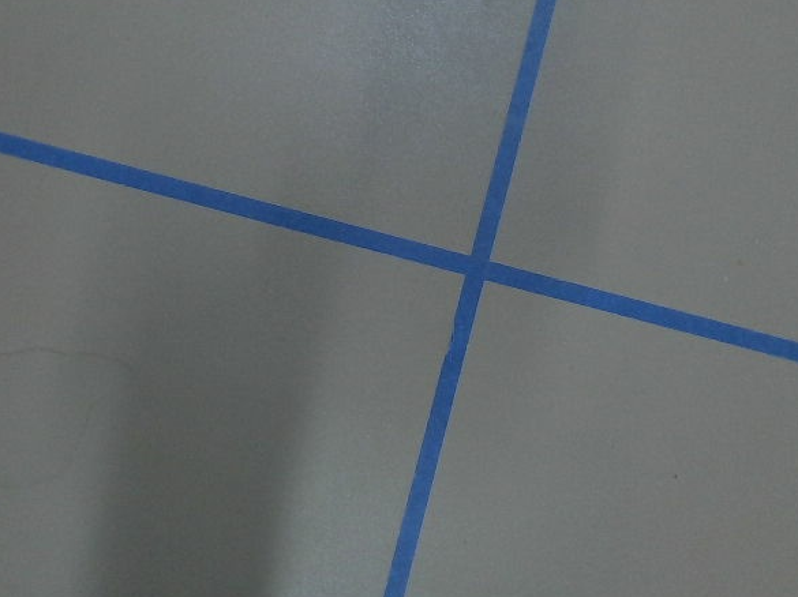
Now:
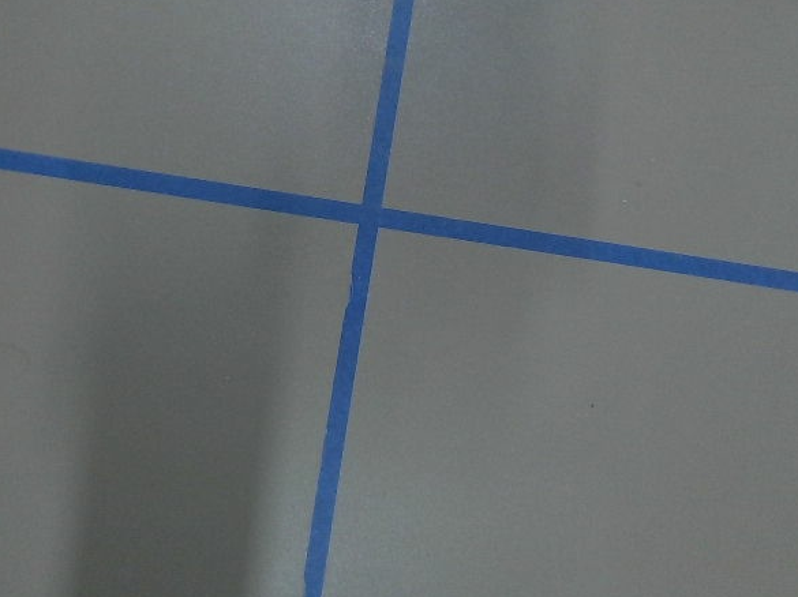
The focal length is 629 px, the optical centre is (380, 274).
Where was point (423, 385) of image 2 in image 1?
[513, 439]
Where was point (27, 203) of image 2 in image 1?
[147, 223]
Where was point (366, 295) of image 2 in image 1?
[466, 345]
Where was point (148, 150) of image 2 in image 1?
[268, 183]
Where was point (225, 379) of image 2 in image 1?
[321, 414]
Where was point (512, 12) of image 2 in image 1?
[633, 84]
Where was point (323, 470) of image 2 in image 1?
[408, 514]
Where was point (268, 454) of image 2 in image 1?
[355, 492]
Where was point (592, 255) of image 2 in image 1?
[689, 328]
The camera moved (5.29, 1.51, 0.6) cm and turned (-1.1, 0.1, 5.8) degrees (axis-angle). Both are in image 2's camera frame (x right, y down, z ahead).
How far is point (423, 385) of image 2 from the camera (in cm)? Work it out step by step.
Match in image 1: (513, 439)
Lens distortion: small
With the camera's turn undone = (513, 439) rotated by (1.1, -0.1, -5.8) degrees = (527, 412)
Parallax in x = 527 - 423 = 104 px
Pixels from centre = 527 - 380 = 147 px
Depth = (focal length * move right - pixels from centre * move ahead) / parallax = (629 * 5.29 - 147 * 0.6) / 104 = (3327.41 - 88.2) / 104 = 3239.21 / 104 = 31.1 cm
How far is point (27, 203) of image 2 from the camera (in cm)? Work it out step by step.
Match in image 1: (147, 223)
Lens distortion: small
With the camera's turn undone = (147, 223) rotated by (1.1, -0.1, -5.8) degrees = (141, 235)
Parallax in x = 141 - 27 = 114 px
Pixels from centre = 141 - 380 = -239 px
Depth = (focal length * move right - pixels from centre * move ahead) / parallax = (629 * 5.29 - (-239) * 0.6) / 114 = (3327.41 - (-143.4)) / 114 = 3470.81 / 114 = 30.4 cm
